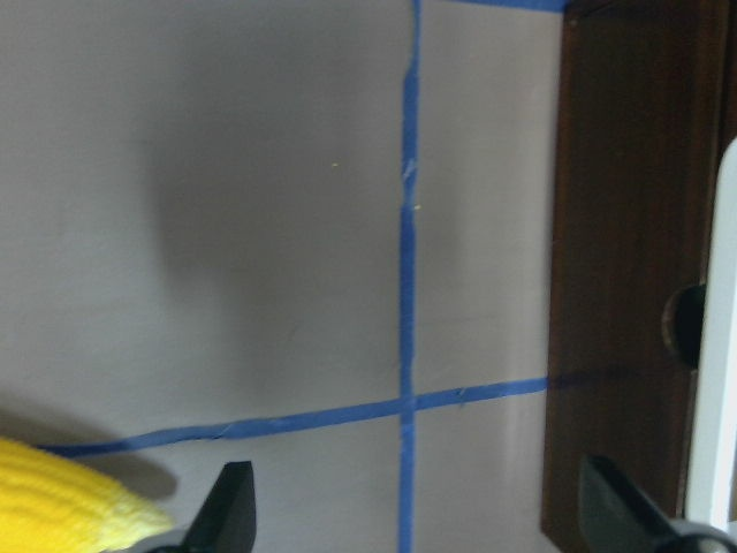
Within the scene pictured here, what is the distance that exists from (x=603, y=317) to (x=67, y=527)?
0.303 metres

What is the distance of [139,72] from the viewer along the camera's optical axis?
0.888ft

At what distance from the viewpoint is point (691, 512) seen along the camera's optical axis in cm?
24.2

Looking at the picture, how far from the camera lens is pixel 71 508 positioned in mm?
255

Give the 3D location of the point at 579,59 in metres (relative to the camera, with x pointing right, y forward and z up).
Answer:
(0.122, 0.326, 0.131)

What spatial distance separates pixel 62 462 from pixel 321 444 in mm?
142

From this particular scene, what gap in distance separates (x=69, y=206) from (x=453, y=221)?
214mm

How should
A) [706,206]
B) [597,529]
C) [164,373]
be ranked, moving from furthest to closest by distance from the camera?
[164,373] → [706,206] → [597,529]

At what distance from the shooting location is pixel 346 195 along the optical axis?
1.034ft

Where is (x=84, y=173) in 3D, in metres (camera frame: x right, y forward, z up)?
(-0.148, 0.271, 0.052)

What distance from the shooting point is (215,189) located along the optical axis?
0.293 m

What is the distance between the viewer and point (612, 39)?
0.300 meters

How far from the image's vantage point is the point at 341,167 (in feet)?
1.021

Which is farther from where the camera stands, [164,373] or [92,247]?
[164,373]

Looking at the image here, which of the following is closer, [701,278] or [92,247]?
[701,278]

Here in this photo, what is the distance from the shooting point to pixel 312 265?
317 mm

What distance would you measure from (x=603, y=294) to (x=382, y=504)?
19.8 cm

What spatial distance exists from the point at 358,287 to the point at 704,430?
0.190 metres

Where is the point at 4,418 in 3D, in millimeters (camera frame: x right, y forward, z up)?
(-196, 280, -75)

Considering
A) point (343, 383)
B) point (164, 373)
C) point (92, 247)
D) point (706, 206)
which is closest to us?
point (706, 206)

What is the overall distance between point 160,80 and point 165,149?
34mm

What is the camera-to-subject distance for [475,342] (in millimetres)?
360

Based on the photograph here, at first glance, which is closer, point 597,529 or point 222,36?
point 597,529
